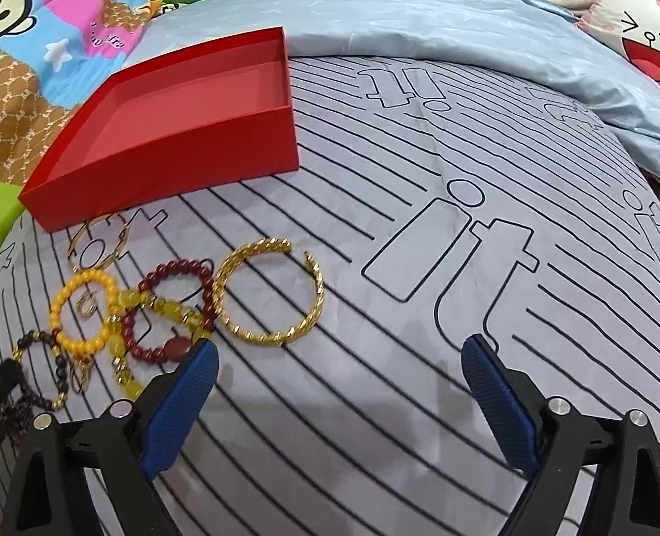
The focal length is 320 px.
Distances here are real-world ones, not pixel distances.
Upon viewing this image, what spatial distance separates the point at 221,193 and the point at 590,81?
0.491 m

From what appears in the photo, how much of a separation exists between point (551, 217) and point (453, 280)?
9.5 centimetres

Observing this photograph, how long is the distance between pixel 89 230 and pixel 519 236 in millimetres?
307

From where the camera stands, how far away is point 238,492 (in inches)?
4.32

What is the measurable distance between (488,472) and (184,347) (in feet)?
0.503

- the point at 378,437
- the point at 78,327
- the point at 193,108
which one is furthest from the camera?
the point at 193,108

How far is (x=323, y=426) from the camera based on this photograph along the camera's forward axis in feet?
0.413

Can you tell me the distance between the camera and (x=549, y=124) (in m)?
0.243

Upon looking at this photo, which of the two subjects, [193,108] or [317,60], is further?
[317,60]

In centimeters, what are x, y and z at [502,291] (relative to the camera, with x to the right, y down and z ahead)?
(9.1, 1.3, 15.3)

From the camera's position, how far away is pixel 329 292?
16.1 centimetres

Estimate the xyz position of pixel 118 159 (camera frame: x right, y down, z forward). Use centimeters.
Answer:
(-14.5, -7.2, 17.4)

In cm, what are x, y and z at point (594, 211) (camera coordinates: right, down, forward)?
(19.8, -4.0, 17.8)

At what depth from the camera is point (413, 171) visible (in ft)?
0.675

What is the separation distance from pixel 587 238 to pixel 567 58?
0.382 metres

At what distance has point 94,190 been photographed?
0.620 ft

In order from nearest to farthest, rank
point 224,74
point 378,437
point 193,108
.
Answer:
point 378,437 → point 193,108 → point 224,74

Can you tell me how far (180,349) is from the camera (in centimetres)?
14.5

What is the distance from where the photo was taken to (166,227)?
0.193 metres

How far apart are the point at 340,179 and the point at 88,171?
0.185 meters

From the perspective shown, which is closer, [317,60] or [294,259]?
[294,259]

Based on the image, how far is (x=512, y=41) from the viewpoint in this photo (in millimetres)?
324

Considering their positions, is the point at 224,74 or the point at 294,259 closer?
the point at 294,259
